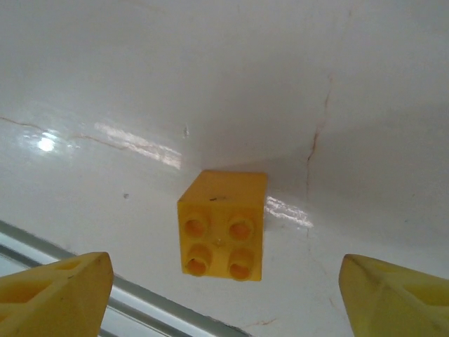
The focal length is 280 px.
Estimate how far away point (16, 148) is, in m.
0.152
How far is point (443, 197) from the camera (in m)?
0.120
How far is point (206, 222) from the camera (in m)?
0.099
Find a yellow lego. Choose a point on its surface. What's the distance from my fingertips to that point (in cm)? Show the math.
Where the fingertips would meet: at (227, 267), depth ≈ 9.4 cm
Yellow lego: at (220, 208), depth ≈ 9.8 cm
Forward = object depth - fingertip depth = 9.8 - 9.4 = 0.4 cm
Right of the fingertips ≈ -0.2 cm
Down from the fingertips ≈ -1.9 cm
Total distance = √(forward² + right² + down²) = √(0.4² + (-0.2)² + (-1.9)²) = 2.0 cm
